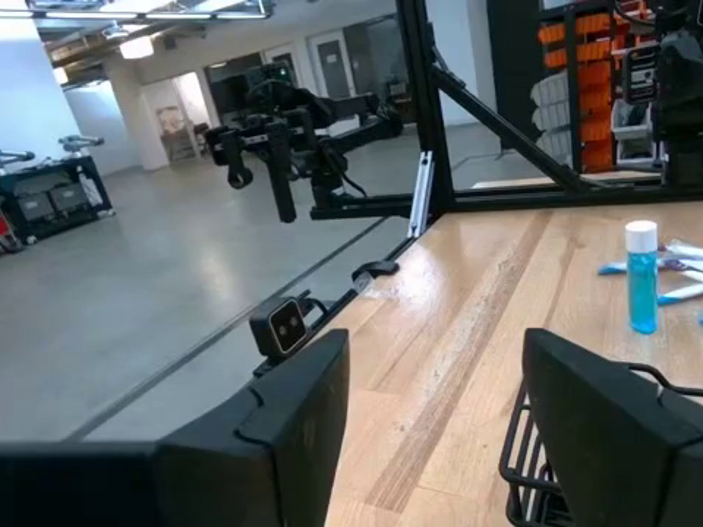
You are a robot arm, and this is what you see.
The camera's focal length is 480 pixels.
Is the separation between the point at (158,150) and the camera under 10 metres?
yep
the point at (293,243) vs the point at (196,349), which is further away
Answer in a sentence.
For the point at (293,243) versus the point at (196,349), the deeper object is the point at (293,243).
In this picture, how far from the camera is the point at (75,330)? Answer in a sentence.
The z-distance from the camera to the point at (75,330) is 3.03 metres.
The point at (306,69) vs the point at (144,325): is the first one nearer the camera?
nope
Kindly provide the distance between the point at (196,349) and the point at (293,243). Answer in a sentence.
As the crow flies, the point at (196,349) to the point at (293,243) is 1.41 metres.
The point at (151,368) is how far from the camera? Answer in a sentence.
From where the picture was taken, the point at (151,368) is about 2.38 metres away.
